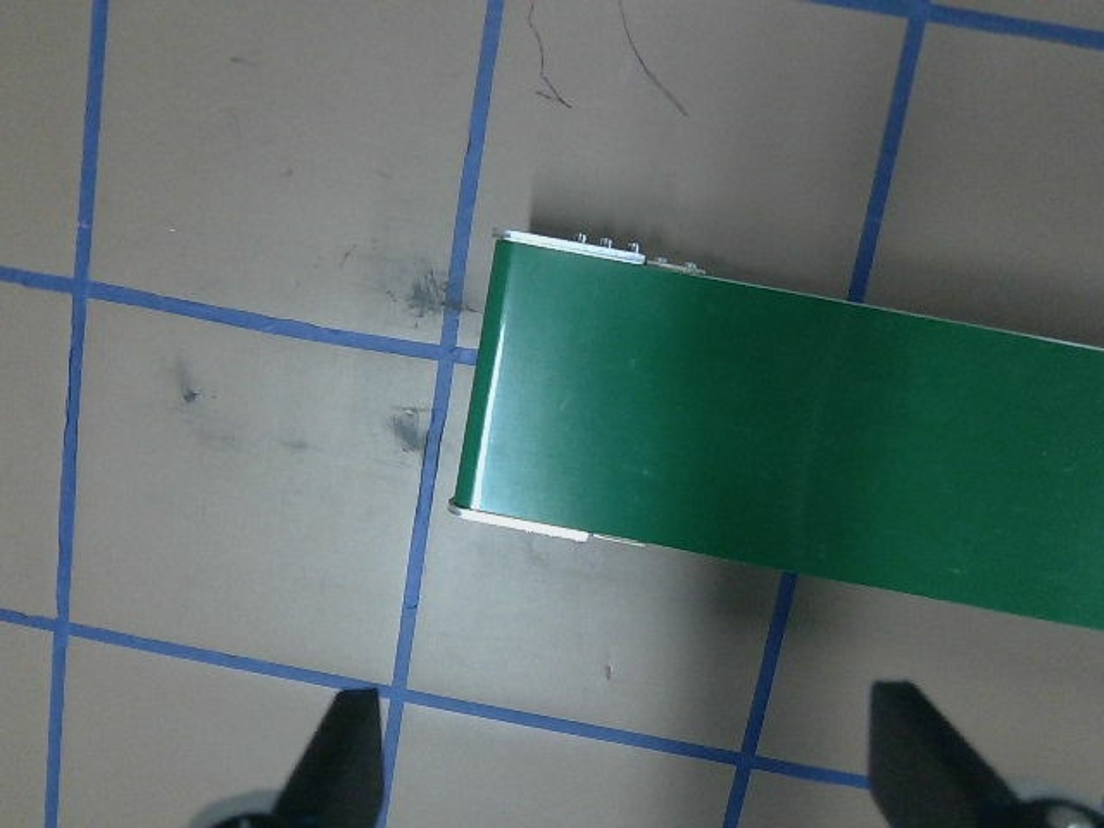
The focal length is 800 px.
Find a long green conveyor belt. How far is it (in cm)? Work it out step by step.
Location: (840, 440)
Edges: (776, 567), (824, 300)
Span in pixels = √((824 - 776)² + (567 - 300)²) = 271 px
True span ≈ 14.6 cm
Distance from the camera = focal length · true span / span in pixels = 800 · 14.6 / 271 = 43.1 cm
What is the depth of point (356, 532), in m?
0.526
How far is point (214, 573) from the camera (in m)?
0.538
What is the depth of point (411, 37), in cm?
47.3
